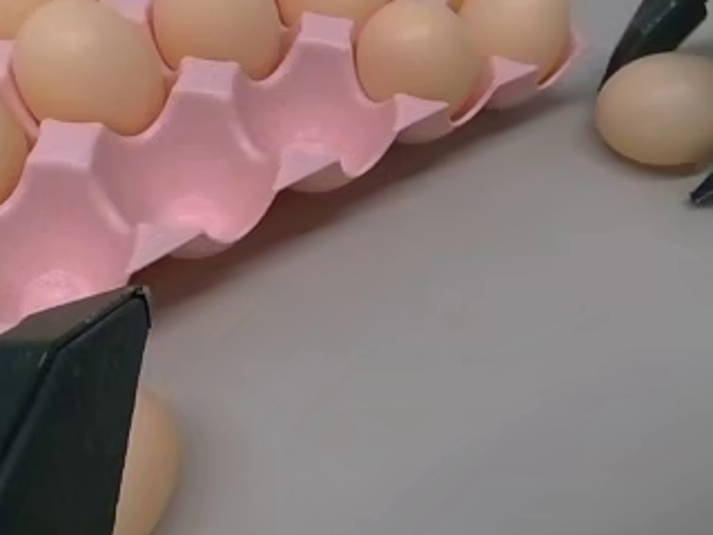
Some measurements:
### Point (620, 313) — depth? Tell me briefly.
From the viewpoint of this photo, point (620, 313) is 25.5 centimeters away.

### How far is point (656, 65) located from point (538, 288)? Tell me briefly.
The Euclidean distance from point (656, 65) to point (538, 288) measures 9.6 centimeters.

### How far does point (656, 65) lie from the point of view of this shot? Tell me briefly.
Point (656, 65) sits 29.6 centimeters from the camera.

